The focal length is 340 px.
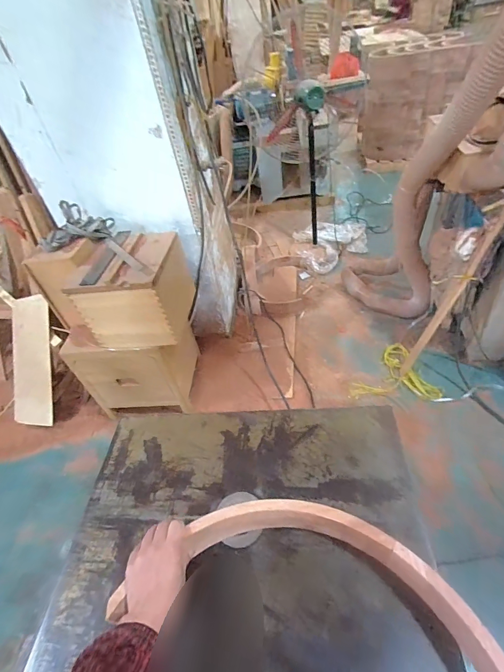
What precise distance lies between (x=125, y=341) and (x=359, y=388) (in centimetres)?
114.7

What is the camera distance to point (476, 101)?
3.364 ft

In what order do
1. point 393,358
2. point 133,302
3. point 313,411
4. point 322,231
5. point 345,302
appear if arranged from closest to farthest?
1. point 313,411
2. point 133,302
3. point 393,358
4. point 345,302
5. point 322,231

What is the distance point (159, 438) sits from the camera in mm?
778

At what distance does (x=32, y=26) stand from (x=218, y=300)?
49.99 inches

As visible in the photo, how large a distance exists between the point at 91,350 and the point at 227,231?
109.9cm

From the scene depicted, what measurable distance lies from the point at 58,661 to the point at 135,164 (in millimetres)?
1579

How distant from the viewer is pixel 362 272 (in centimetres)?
239.0

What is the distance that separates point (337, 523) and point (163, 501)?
347 mm

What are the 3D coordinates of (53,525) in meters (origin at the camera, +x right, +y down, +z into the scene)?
(-0.939, 0.894, 1.599)

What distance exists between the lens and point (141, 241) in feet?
4.483

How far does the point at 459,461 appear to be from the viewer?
151.9cm

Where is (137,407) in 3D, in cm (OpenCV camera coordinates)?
(-57.4, 36.0, 169.8)

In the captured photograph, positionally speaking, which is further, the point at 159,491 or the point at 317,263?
the point at 317,263

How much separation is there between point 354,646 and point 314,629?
0.193 feet

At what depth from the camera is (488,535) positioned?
1.340 meters

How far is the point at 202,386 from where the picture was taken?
1.878 metres

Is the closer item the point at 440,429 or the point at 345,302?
the point at 440,429

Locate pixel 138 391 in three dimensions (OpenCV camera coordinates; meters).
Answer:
(-0.552, 0.271, 1.646)

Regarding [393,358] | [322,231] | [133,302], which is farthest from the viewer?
[322,231]

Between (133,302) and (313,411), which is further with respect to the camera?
(133,302)

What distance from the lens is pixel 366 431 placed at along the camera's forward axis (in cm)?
70.4

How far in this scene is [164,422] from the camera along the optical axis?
2.657 ft
